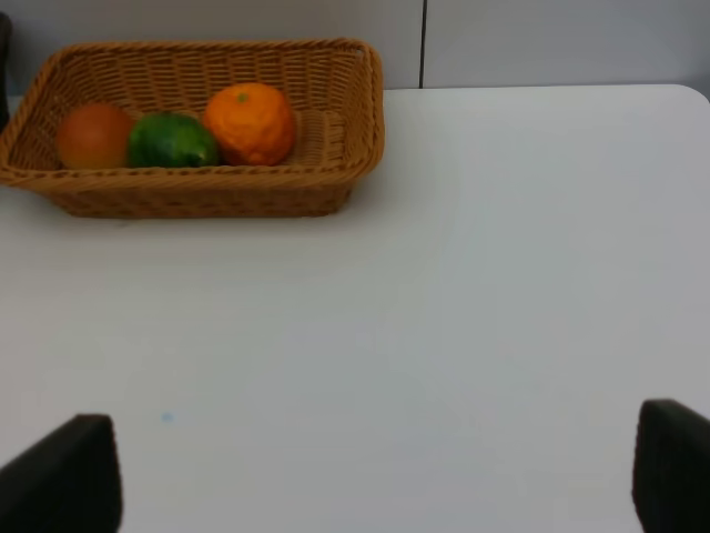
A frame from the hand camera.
- the tan basket at (201, 193) z distance from camera (m): 0.513
- estimated 3D distance, the tan basket at (201, 193) to the point at (574, 337) (m): 0.293
- the point at (316, 168) depth estimate (m): 0.501
- lens-to-point at (456, 48) distance (m): 0.656
- the point at (169, 383) vs the point at (596, 44) nearer: point at (169, 383)
- more distant of the point at (470, 149) / the point at (574, 337): point at (470, 149)
- distance from camera to the point at (394, 293) (m): 0.496
